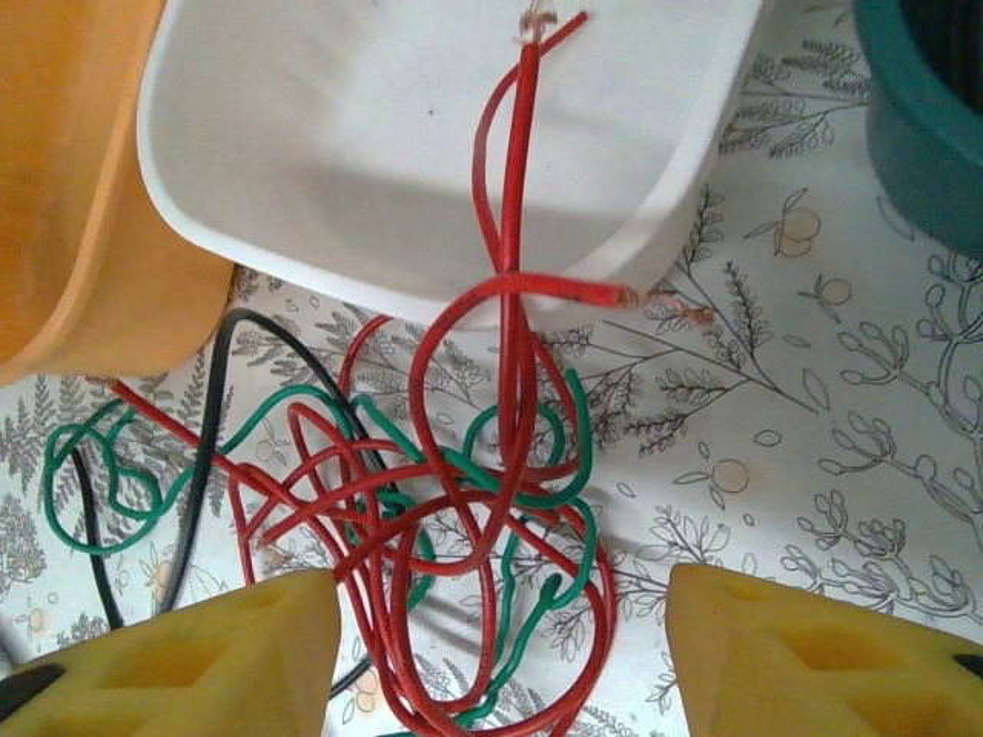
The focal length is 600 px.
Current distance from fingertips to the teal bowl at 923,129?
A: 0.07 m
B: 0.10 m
B
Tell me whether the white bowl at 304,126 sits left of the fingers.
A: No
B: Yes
B
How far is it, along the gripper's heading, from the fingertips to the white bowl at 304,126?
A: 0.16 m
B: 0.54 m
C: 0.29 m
A
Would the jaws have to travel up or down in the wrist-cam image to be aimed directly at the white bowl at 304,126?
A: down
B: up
B
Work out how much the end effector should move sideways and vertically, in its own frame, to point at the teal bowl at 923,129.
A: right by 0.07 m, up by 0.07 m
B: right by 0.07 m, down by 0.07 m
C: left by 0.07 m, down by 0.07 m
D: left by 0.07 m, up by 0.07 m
A
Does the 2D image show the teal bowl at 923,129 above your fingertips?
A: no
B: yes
B
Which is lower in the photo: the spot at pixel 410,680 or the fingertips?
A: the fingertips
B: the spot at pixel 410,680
B
